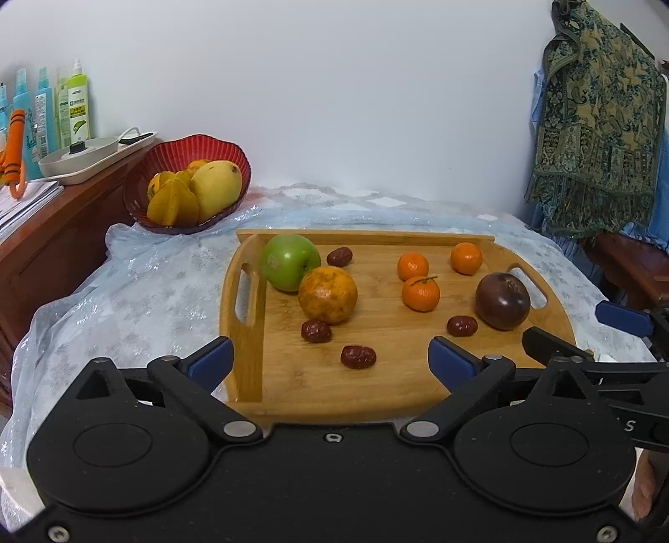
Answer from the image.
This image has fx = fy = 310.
**Question:** So which is further, the red bowl at [142, 188] or the green apple at [289, 261]?
**Answer:** the red bowl

**Question:** Work out how far the pale blue cloth at [138, 293] is from the camera's viewpoint. [mm]
**Answer:** 311 mm

**Question:** Please determine how far apart the red bowl at [142, 188] and the pale blue cloth at [138, 293] are. [mm]
**Answer:** 219 mm

**Question:** Is the surface at [121, 155] more distant from the camera than 900 mm? Return a boolean.
**Answer:** false

**Question:** Depth reading at the dark purple fruit at [503, 301]? [mm]
**Answer:** 279 mm

**Question:** Of the surface at [468, 201] and the surface at [551, 362], which is a longer way from the camera?
**Answer:** the surface at [468, 201]

**Question:** Say how much deeper the surface at [397, 182] sits than the surface at [258, 306]. [mm]
**Answer:** 420 mm

